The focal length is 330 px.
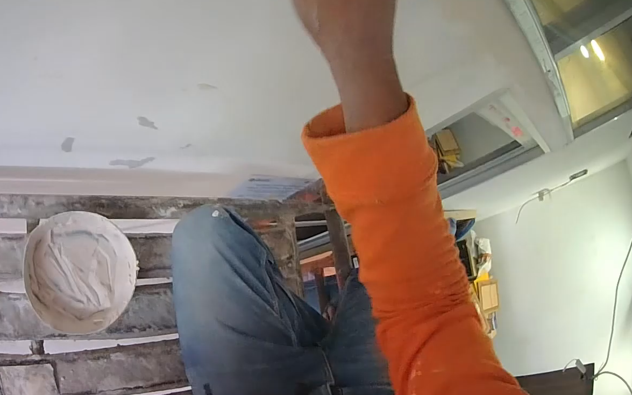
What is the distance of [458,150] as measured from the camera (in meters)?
3.844

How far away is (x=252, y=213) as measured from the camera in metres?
0.671

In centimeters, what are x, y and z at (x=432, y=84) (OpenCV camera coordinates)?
(25.6, -23.7, 65.2)

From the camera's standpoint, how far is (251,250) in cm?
45.4

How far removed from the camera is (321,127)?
256 millimetres

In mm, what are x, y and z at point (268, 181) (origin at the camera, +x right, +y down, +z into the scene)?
(-126, -42, 879)

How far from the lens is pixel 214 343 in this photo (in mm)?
379

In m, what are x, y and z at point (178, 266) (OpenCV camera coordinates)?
(-0.192, 0.098, 0.432)

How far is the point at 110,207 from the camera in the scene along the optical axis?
1.531ft

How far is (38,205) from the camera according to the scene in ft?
1.260

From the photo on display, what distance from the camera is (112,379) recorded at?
1.221 feet

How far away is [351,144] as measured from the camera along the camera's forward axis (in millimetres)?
210
